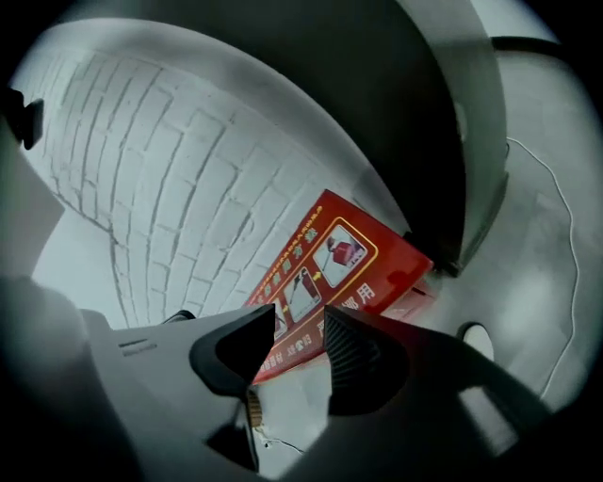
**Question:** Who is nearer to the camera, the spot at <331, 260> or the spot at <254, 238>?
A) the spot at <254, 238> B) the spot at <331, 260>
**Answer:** B)

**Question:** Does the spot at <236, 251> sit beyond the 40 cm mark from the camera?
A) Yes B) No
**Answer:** B)

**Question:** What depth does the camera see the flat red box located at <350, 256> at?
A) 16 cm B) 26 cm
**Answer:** A)

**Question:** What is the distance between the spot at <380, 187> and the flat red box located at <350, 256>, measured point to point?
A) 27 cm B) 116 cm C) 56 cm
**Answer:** A)

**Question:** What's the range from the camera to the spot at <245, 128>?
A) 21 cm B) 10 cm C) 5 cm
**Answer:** A)

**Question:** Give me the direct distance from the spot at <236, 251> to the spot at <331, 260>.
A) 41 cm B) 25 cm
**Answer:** B)

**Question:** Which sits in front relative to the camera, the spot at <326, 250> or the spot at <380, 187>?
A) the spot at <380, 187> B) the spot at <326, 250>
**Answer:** B)

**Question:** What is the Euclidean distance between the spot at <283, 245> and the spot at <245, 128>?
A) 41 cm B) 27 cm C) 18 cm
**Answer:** B)

